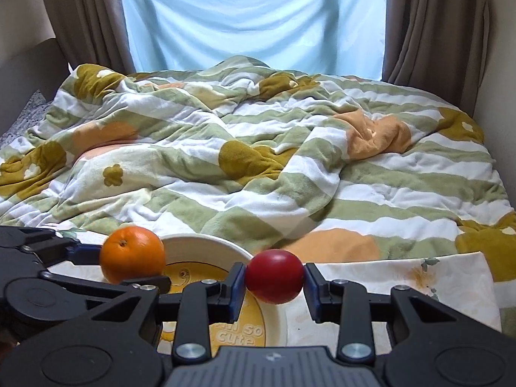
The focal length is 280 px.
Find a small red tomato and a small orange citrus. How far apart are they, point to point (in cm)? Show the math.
Small red tomato: at (275, 273), depth ≈ 12.9 cm
Small orange citrus: at (133, 250), depth ≈ 18.3 cm
Gap across the image ≈ 10.2 cm
Depth gap = 18.3 - 12.9 = 5.4 cm
Distance = √(gap across the image² + depth gap²) = √(10.2² + 5.4²) = 11.5 cm
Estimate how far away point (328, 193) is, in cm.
57.9
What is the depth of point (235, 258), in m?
0.261
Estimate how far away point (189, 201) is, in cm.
60.5
